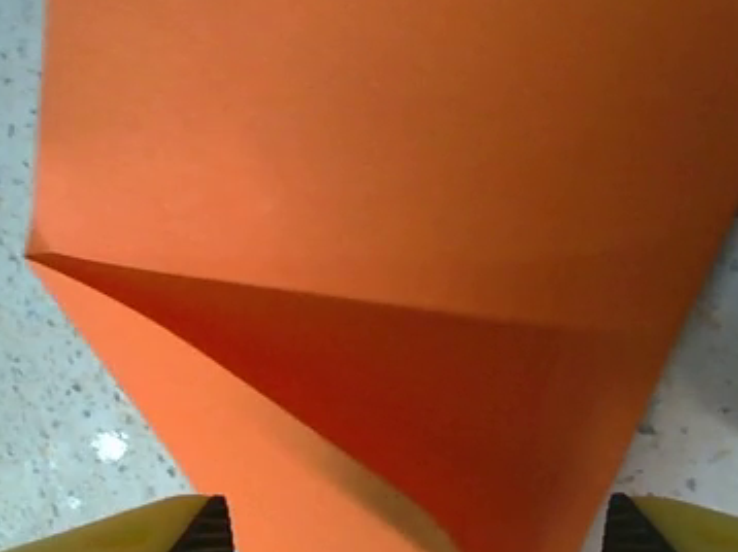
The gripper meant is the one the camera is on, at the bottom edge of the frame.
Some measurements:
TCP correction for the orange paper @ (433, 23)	0.2 cm right, 4.9 cm up
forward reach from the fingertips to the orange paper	4.4 cm
